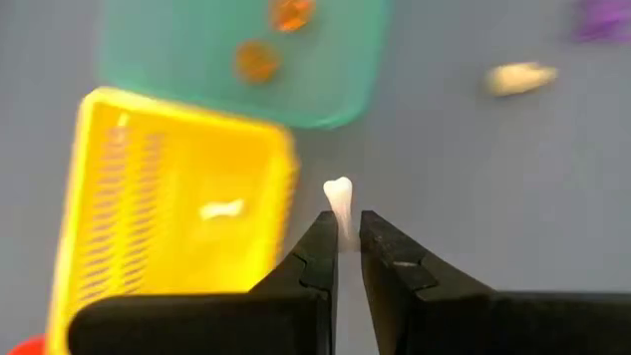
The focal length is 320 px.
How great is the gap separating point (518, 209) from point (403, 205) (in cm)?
5.8

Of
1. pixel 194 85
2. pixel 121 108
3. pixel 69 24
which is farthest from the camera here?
pixel 69 24

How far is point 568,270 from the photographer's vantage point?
0.534 ft

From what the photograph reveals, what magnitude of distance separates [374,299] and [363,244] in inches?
0.64

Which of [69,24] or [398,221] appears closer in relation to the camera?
[398,221]

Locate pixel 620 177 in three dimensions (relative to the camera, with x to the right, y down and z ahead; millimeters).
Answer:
(147, 0, 156)

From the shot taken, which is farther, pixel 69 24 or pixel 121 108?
pixel 69 24

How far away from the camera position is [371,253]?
8.9 centimetres

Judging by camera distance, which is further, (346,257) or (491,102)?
(346,257)

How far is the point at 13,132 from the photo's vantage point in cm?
25.9

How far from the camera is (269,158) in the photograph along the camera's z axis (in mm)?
200

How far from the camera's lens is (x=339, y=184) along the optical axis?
10.9 cm

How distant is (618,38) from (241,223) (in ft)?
0.722

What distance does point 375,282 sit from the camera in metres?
0.086

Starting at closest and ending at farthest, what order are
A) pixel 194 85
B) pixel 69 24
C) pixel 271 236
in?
pixel 271 236 < pixel 194 85 < pixel 69 24

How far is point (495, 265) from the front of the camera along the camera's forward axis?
17.1 cm

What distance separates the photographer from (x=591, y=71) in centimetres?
15.7

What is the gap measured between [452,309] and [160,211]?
213mm

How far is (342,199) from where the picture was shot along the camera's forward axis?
0.353 ft

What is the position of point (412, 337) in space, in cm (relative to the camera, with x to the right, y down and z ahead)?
(1.9, 3.1, 6.3)

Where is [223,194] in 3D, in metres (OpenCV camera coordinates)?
(-0.059, 0.011, 0.209)

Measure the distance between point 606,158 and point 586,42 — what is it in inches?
2.25

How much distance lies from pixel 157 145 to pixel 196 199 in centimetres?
4.3
